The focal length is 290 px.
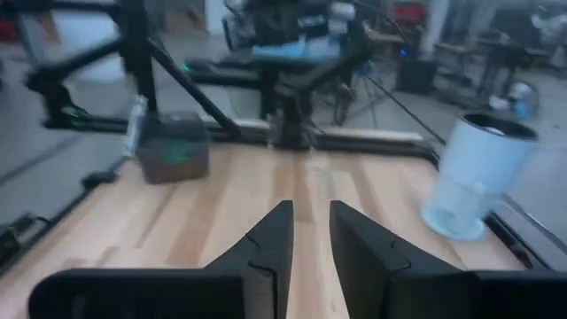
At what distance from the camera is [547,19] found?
3.91 m

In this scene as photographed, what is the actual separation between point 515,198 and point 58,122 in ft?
9.95

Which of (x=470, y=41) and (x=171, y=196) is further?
(x=470, y=41)

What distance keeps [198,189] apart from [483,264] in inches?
19.55

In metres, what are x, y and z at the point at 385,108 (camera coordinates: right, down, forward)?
(1.446, -0.755, 4.111)

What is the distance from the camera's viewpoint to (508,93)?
4035mm

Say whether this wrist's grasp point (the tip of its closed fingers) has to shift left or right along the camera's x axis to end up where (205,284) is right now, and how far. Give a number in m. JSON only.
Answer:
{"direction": "left", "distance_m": 0.020}

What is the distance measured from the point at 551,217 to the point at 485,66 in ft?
10.10

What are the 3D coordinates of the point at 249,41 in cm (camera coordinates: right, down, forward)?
(-6.3, -21.1, 50.2)

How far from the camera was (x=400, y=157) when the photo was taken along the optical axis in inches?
29.55

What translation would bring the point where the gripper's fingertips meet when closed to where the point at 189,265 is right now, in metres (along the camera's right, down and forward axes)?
(-0.143, 0.125, 0.284)

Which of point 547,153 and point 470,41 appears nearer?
point 547,153

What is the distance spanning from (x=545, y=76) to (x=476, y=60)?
958mm

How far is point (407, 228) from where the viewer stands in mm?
500

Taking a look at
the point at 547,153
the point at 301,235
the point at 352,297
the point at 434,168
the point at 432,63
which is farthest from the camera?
the point at 432,63

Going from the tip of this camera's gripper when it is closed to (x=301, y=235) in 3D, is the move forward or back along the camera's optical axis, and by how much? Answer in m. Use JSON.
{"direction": "forward", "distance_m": 0.355}

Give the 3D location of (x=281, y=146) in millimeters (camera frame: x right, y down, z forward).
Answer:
(-10, -37, 737)

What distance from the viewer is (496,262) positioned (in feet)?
1.45

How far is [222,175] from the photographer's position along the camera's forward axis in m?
0.60

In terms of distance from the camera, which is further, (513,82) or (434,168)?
(513,82)

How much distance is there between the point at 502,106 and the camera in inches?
155.90

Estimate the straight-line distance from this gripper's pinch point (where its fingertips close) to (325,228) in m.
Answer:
0.39

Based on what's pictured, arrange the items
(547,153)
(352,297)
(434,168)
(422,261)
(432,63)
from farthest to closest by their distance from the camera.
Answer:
(432,63) → (547,153) → (434,168) → (352,297) → (422,261)

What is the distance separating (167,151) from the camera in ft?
1.75

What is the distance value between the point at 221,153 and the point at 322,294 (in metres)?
0.43

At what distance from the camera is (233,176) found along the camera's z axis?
604mm

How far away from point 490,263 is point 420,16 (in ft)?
16.42
